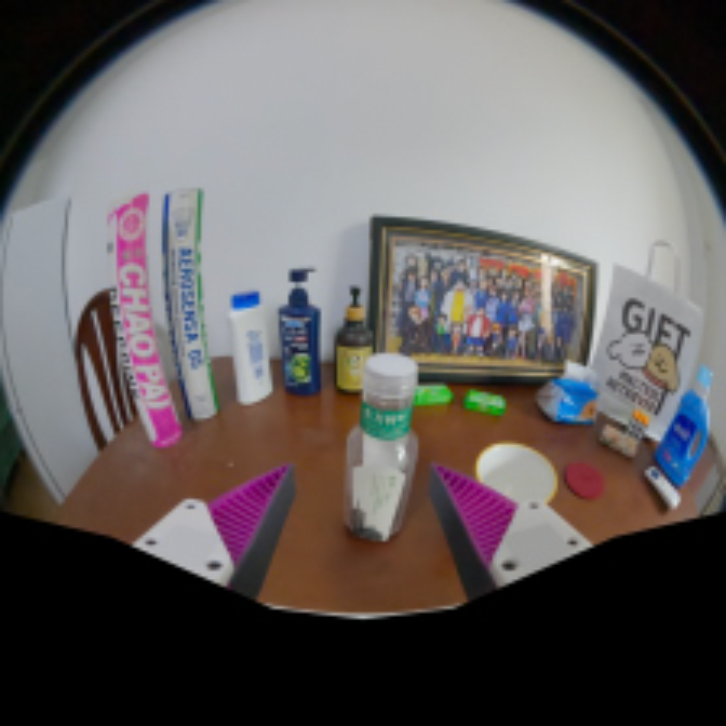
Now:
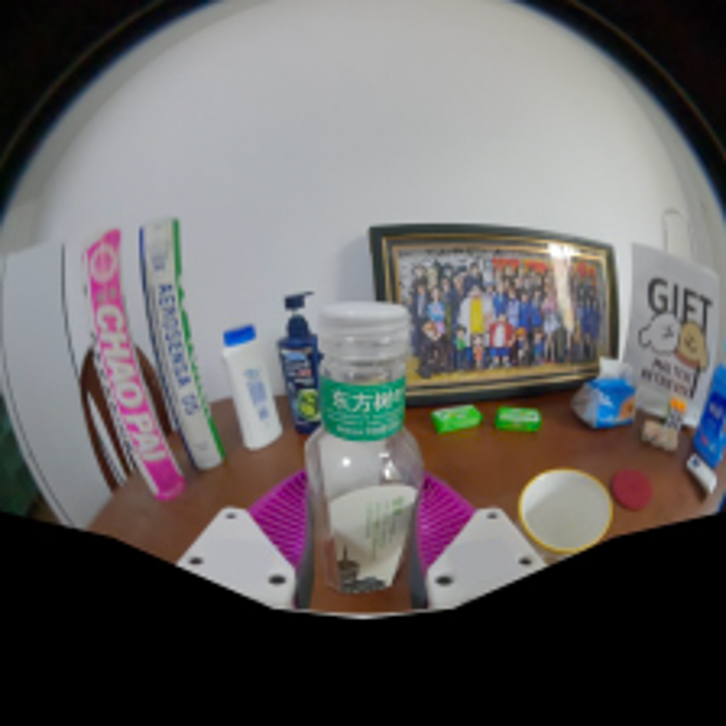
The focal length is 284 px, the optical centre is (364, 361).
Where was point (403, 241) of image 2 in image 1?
[401, 232]
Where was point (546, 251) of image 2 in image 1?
[530, 258]
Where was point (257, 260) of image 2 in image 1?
[264, 232]
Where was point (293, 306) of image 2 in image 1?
[296, 279]
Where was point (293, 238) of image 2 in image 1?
[300, 216]
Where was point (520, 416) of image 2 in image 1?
[487, 400]
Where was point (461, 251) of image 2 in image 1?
[452, 247]
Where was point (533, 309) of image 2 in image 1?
[510, 308]
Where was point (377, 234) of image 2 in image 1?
[378, 224]
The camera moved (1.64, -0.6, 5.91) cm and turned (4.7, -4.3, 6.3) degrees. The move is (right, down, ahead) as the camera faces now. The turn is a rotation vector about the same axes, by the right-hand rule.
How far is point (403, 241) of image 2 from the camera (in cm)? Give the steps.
In image 1: (401, 232)
Lens distortion: too large to triangulate
Depth by eye ~ 48.4 cm
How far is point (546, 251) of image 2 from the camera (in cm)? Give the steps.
In image 1: (530, 258)
Lens distortion: too large to triangulate
Depth by eye ~ 47.3 cm
